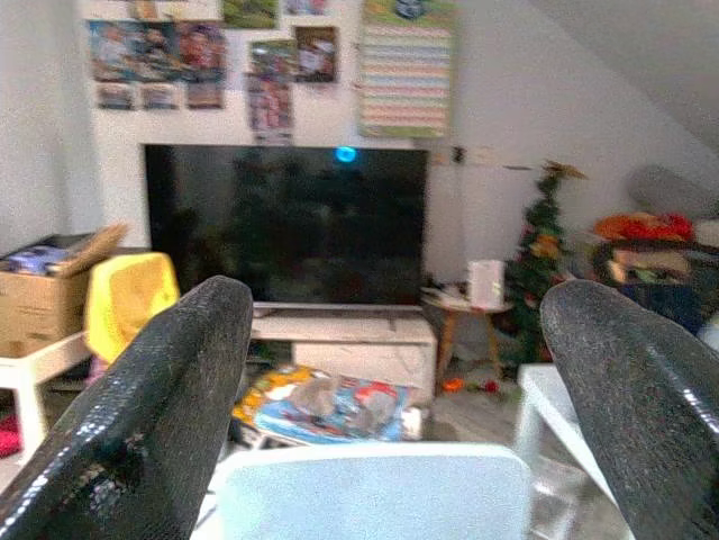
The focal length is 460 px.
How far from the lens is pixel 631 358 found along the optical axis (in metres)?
0.072

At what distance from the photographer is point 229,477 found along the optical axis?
48.7cm

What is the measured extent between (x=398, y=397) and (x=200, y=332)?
4.564 feet

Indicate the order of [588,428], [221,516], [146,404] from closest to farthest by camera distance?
1. [146,404]
2. [588,428]
3. [221,516]

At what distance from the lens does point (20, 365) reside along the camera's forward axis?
3.943 feet

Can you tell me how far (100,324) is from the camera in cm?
126.8

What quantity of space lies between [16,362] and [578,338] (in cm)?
147.9

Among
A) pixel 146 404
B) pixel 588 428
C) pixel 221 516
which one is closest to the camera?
pixel 146 404

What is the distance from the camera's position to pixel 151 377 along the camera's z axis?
2.47 inches

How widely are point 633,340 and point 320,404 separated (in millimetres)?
1346

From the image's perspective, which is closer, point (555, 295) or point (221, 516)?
point (555, 295)

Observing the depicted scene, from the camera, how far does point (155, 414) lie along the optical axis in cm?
6.0

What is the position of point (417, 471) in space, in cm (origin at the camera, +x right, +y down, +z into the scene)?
(6.8, 23.3, 50.8)

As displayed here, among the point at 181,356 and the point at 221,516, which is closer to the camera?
the point at 181,356

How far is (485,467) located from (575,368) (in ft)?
1.610

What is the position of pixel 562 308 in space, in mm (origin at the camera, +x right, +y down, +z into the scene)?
(42, 9, 92)

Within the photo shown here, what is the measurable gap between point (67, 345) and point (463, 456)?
4.117 feet

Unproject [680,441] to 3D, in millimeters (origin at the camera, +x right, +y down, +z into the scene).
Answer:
(44, 24, 62)

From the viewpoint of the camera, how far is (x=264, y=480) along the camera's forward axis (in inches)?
19.29

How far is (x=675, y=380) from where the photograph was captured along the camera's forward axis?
0.206 feet

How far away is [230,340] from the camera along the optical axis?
0.085 m

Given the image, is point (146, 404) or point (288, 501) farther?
point (288, 501)
